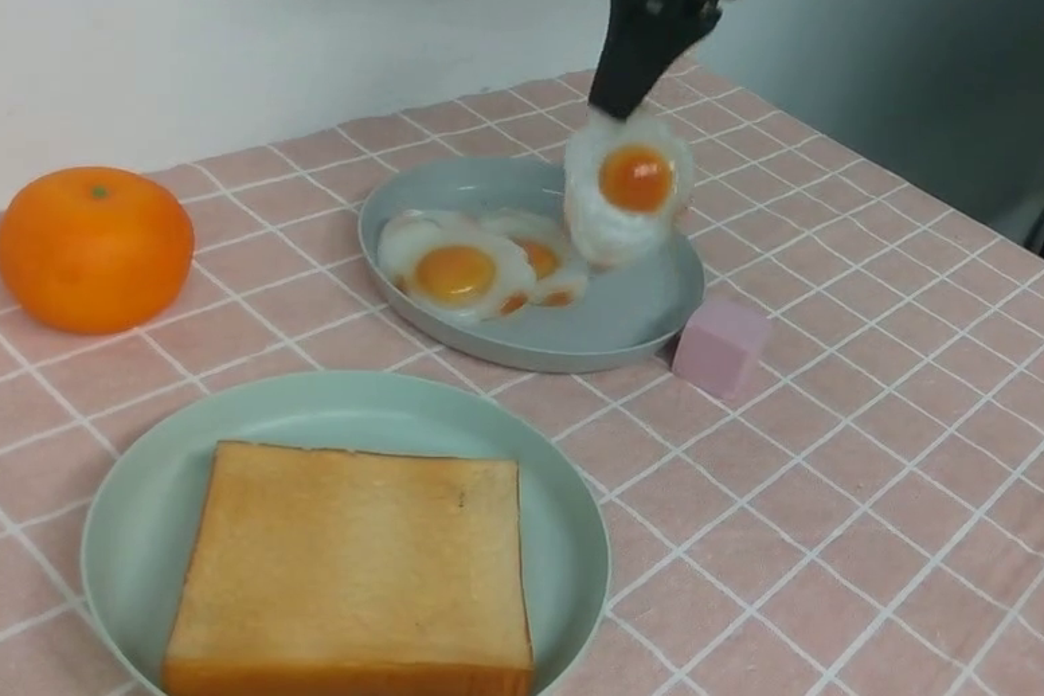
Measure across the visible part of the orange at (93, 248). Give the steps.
Physical size ≈ 7.1 cm
Edges: (81, 334), (105, 169)
Size in pixels = √((105 − 81)² + (334 − 169)²) = 167 px
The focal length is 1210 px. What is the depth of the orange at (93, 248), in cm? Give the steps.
Distance = focal length × physical size ÷ size in pixels = 1210 × 7.1 ÷ 167 = 51.4 cm
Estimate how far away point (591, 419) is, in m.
0.603
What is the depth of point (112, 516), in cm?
44.7
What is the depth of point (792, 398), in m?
0.677
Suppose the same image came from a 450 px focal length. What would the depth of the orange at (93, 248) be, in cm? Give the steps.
Distance = focal length × physical size ÷ size in pixels = 450 × 7.1 ÷ 167 = 19.1 cm
